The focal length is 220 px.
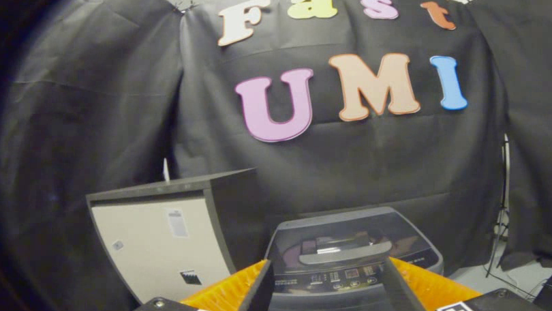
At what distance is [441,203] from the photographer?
729 millimetres

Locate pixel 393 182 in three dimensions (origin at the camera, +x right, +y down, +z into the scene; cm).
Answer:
(45.1, 11.7, 77.3)

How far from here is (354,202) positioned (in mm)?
805

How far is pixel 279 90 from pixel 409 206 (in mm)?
745

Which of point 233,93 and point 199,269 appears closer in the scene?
point 199,269

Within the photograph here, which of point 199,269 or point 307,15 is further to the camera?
point 307,15

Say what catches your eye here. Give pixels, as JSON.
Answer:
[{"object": "washing machine", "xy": [346, 289]}]

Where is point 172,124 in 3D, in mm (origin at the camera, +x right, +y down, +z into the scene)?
(-470, -162, 920)

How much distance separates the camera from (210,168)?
2.988 feet

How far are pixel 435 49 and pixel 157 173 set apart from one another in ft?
4.452

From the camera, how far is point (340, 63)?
30.00 inches

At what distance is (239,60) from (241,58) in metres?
0.011

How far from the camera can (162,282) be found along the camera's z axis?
376 millimetres

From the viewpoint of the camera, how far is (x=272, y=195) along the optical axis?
86.6 cm

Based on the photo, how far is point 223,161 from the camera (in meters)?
0.905

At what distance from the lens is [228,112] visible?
892mm

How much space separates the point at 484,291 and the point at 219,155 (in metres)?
1.526
